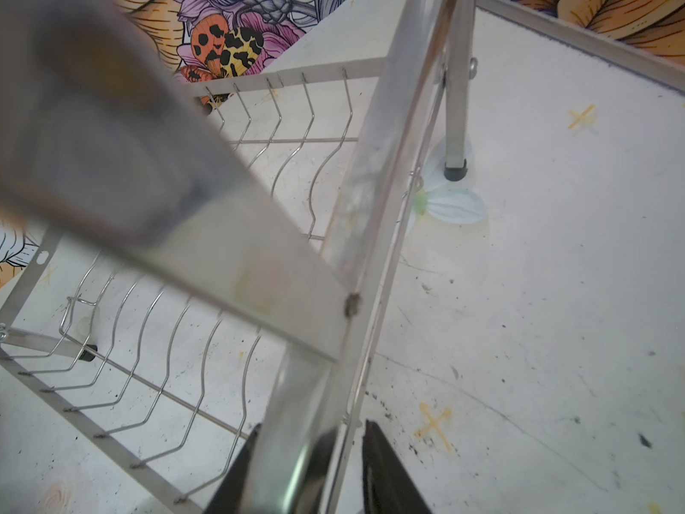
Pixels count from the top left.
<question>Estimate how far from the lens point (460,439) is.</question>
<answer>0.169 meters</answer>
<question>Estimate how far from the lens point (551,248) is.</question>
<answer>0.199 meters</answer>
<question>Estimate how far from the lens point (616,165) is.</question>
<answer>0.210 meters</answer>
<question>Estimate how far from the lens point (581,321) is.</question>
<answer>0.179 meters</answer>
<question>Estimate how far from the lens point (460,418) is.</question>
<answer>0.173 meters</answer>
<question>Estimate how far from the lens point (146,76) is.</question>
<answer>0.034 meters</answer>
